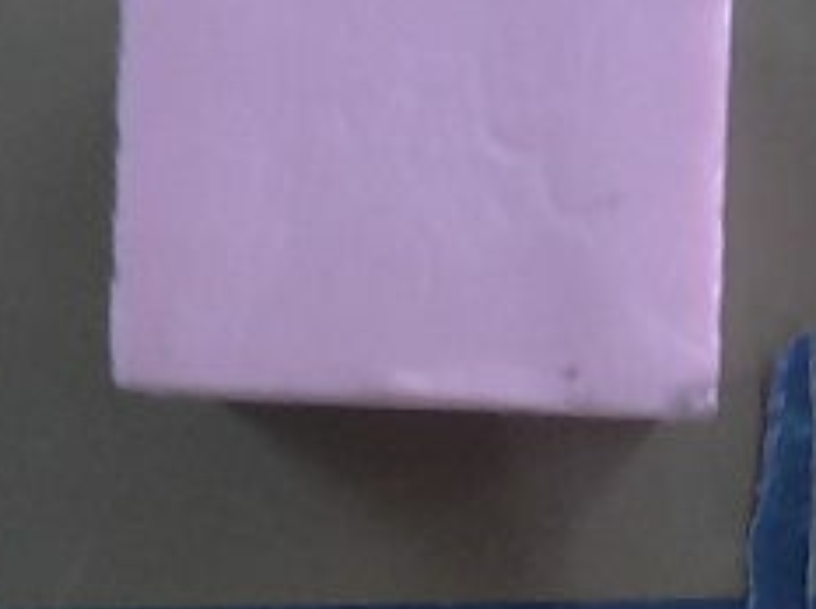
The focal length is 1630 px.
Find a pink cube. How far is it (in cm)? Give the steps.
Pixel: (425, 96)
Edge pixels: (116, 90), (725, 115)
Span in the image = sqrt((725 - 116)^2 + (115 - 90)^2) = 610 px
True span ≈ 6.2 cm
Distance = focal length * true span / span in the image = 1630 * 6.2 / 610 = 16.6 cm
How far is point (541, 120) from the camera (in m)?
0.168
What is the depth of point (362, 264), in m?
0.166
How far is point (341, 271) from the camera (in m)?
0.166
